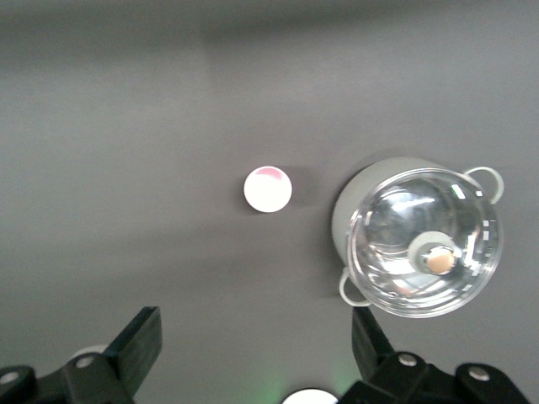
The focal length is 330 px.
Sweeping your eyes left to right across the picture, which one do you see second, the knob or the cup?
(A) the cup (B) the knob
(B) the knob
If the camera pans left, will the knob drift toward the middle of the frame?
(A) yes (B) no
(B) no
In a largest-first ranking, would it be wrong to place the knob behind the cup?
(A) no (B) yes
(A) no
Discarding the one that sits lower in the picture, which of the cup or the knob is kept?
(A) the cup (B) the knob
(A) the cup
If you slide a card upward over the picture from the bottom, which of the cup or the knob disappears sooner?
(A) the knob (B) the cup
(A) the knob
